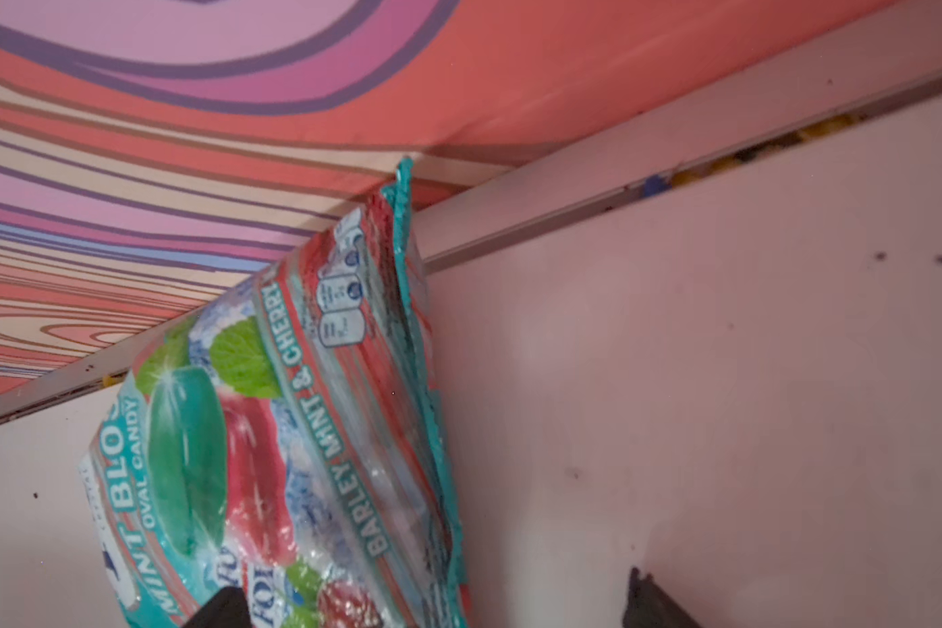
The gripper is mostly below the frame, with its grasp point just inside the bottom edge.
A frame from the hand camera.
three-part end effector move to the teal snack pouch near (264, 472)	left by 0.041 meters, up by 0.008 meters, forward by 0.031 meters
